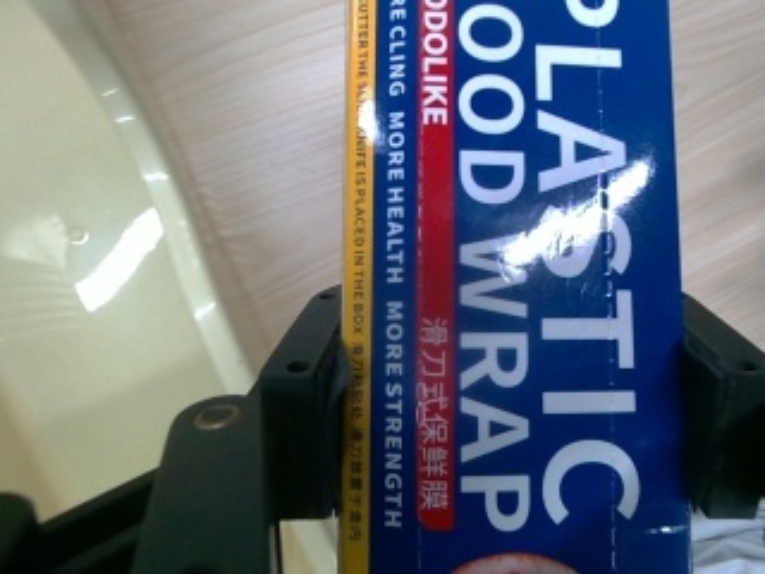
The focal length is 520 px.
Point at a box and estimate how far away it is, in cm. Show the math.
Pixel: (512, 328)
Endpoints: (345, 287), (680, 287)
Span in the image = 680 − 345 = 335 px
Physical span ≈ 5.3 cm
Depth = focal length × physical span / span in the image = 520 × 5.3 / 335 = 8.2 cm
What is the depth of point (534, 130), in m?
0.08
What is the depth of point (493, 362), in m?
0.08
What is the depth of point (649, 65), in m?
0.09
